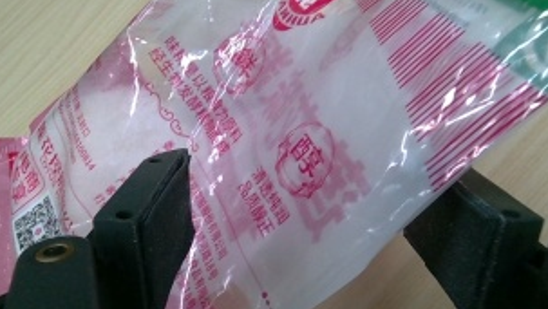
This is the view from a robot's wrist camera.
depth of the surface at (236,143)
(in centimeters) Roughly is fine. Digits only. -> 12
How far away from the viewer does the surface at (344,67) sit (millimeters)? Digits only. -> 102
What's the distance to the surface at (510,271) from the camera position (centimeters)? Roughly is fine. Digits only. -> 7
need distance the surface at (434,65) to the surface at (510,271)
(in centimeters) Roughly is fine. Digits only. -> 5
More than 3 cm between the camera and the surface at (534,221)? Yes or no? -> yes
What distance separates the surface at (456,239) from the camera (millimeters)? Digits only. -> 78
